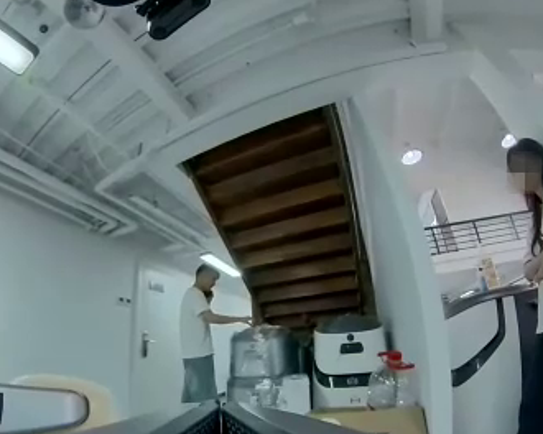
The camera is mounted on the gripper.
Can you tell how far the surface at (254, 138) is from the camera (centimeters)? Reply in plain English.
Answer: From the viewpoint of this photo, the surface at (254, 138) is 202 centimeters away.
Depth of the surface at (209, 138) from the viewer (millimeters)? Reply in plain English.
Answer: In this image, the depth of the surface at (209, 138) is roughly 1769 millimeters.
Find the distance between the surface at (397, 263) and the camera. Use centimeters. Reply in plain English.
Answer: In this image, the depth of the surface at (397, 263) is roughly 138 centimeters.
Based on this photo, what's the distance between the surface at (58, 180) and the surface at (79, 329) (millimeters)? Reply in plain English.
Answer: In the real scene, the surface at (58, 180) and the surface at (79, 329) are separated by 1465 millimeters, point to point.
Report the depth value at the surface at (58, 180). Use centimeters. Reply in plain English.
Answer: The depth of the surface at (58, 180) is 179 centimeters.
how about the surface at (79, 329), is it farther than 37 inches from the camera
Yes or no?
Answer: Yes.
